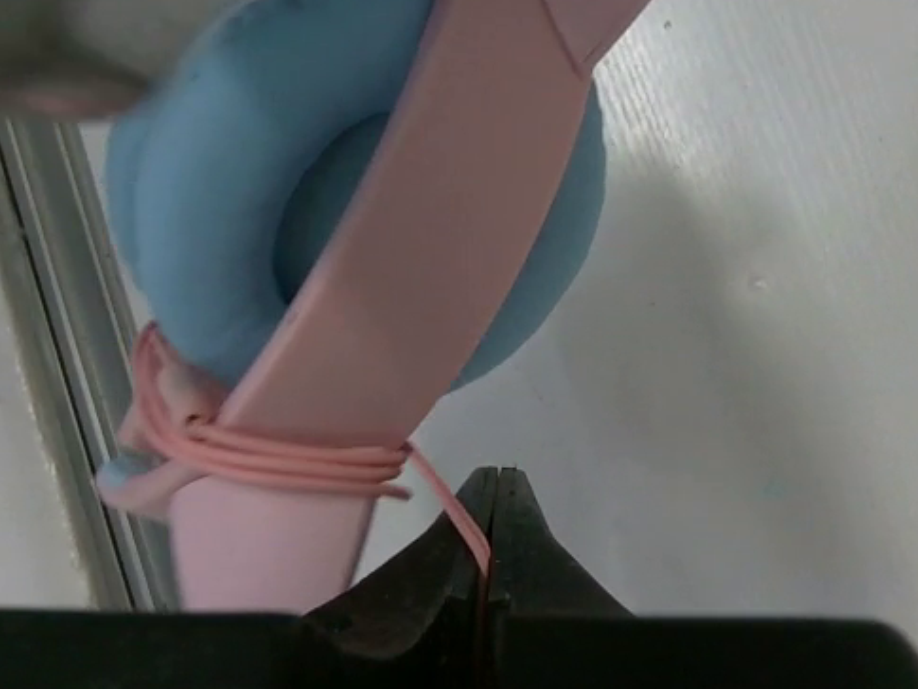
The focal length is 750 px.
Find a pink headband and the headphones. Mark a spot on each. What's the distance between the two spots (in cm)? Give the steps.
Pink headband: pixel (387, 320), depth ≈ 11.5 cm
Headphones: pixel (345, 267), depth ≈ 11.0 cm
Offset across the image ≈ 0.9 cm
Depth offset = 11.5 - 11.0 = 0.5 cm
Total distance = √(offset across the image² + depth offset²) = √(0.9² + 0.5²) = 1.0 cm
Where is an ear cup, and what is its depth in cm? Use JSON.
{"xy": [235, 169], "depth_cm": 12.0}
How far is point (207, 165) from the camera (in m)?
0.12
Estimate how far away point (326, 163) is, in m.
0.12
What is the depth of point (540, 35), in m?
0.11
